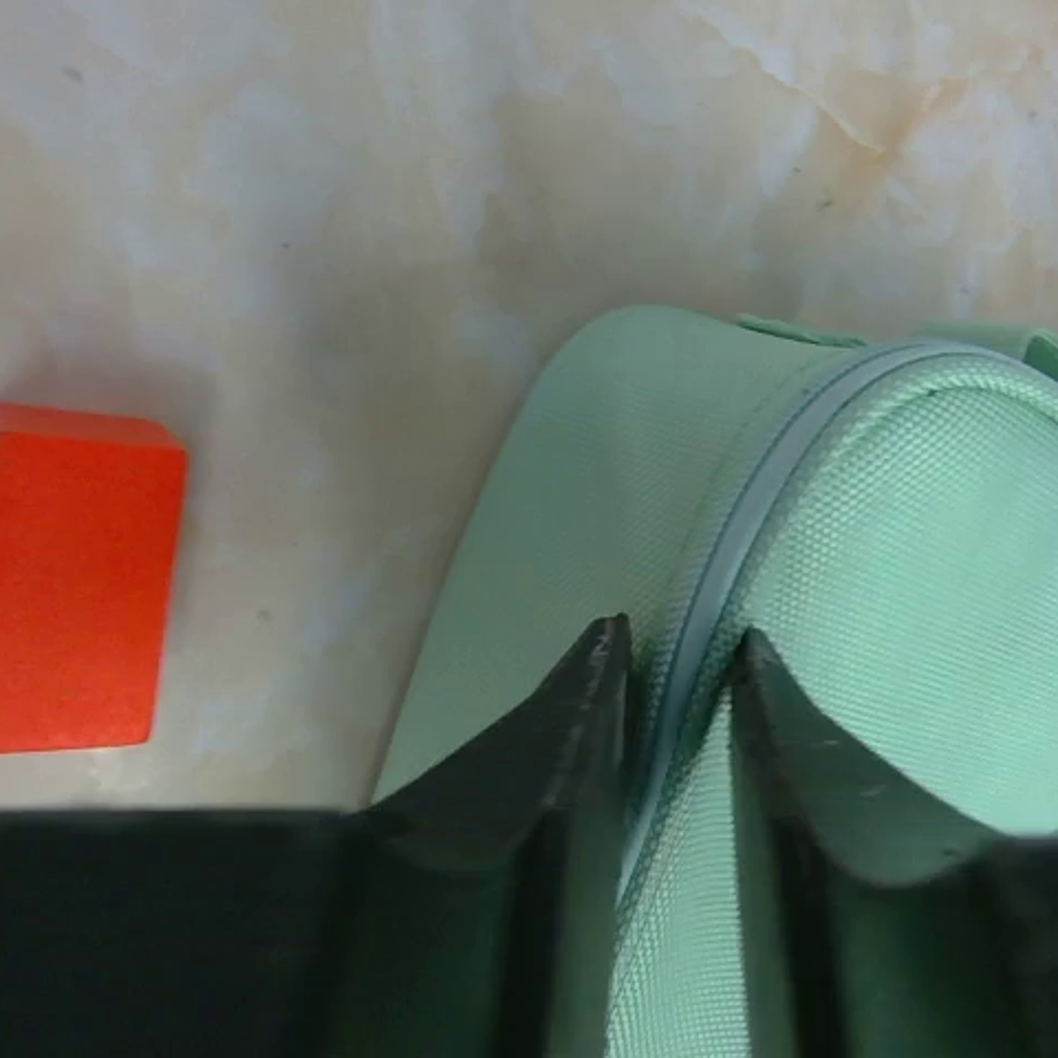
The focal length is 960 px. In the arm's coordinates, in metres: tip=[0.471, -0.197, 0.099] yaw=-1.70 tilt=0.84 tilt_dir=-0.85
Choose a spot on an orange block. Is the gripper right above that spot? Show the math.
Orange block: pixel (82, 512)
Going straight down, the gripper lands at: (655, 643)
Error right in the picture: about -0.072 m
Error up in the picture: about 0.023 m
Picture right, in the arm's axes = (cos(yaw), sin(yaw)) = (cos(-1.70), sin(-1.70)) = (-0.129, -0.992)
Picture up, in the arm's axes = (-sin(yaw), cos(yaw)) = (0.992, -0.129)
Move = error right * picture right + error up * picture up = -0.072 * (-0.129, -0.992) + 0.023 * (0.992, -0.129) = (0.032, 0.068) m
Goal = tip + move = (0.471, -0.197) + (0.032, 0.068) = (0.503, -0.129) m
Length of the move = sqrt(0.032^2 + 0.068^2) = 0.075 m
Lined up (within 0.02 m)? 0.075 >= 0.02, so no
